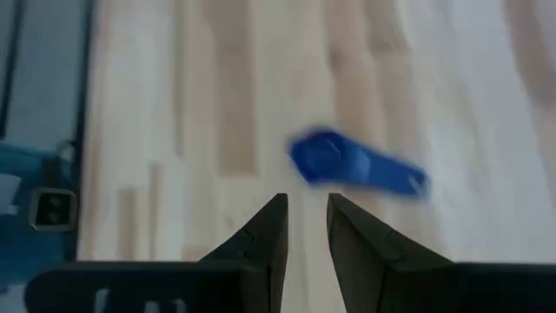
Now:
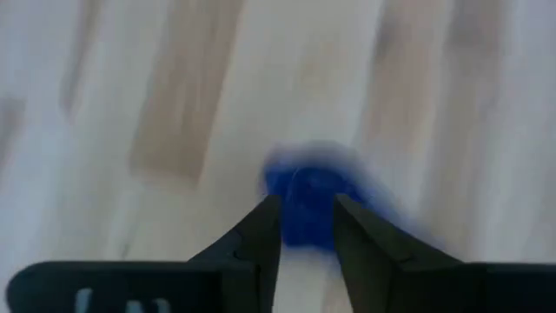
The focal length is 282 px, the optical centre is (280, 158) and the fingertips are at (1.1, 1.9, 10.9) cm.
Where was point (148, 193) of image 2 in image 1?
[231, 187]
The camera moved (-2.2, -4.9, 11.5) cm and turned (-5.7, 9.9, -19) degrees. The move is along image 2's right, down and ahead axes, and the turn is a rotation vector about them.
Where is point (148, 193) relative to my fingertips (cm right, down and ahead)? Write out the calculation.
In image 1: (231, 187)
Lens distortion: small
Corrected for the turn = (231, 187) rotated by (5.7, -9.9, 19) degrees = (177, 133)
Disparity in y = 133 - 193 = -60 px
Pixels from centre = 133 - 158 = -25 px
Depth = (focal length * move down - pixels from centre * move ahead) / disparity = (282 * (-4.9) - (-25) * 11.5) / (-60) = (-1381.8 - (-287.5)) / (-60) = -1094.3 / (-60) = 18.2 cm
Right of the camera = (x - centre x) * depth / focal length = (148 - 280) * 18.2 / 282 = -8.5 cm
Down from the camera = (y - centre y) * depth / focal length = (193 - 158) * 18.2 / 282 = 2.3 cm
From the fingertips = (right, down, depth) - fingertips = (-8.5, 2.3, 18.2) - (1.1, 1.9, 10.9) = (-9.6, 0.4, 7.3) cm
Between the fingers? no
